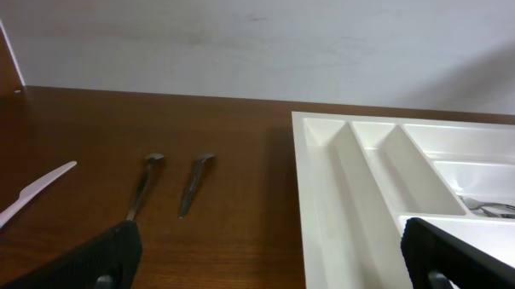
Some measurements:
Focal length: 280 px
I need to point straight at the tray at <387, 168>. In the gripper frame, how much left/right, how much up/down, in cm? To line the gripper up with the tray at <387, 168> in its own frame, it should move 17.6 centimetres to the right and 16.2 centimetres down.
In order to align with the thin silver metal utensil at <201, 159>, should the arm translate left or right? I'm going with left.
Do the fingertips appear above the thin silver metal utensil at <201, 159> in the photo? No.
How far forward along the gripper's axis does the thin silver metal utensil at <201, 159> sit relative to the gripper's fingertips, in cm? 28.7 centimetres in the pointing direction.
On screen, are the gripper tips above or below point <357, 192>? The gripper tips appear below point <357, 192> in the image.
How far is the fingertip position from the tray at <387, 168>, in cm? The fingertips are 37.9 centimetres from the tray at <387, 168>.
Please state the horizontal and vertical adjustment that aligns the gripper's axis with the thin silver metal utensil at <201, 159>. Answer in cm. In the tool frame, pointing the fingers straight at the thin silver metal utensil at <201, 159> calls for a shift of 10.9 centimetres to the left and 14.2 centimetres down.
